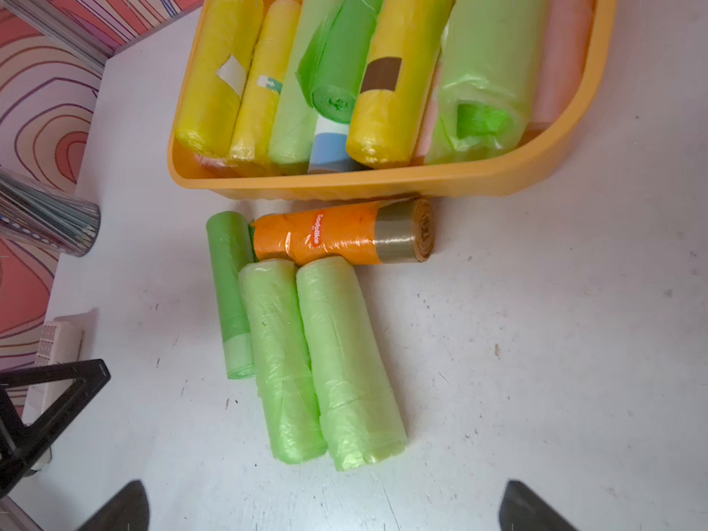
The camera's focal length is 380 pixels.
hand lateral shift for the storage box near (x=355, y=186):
right 0.020 m
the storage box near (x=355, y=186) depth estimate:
0.256 m
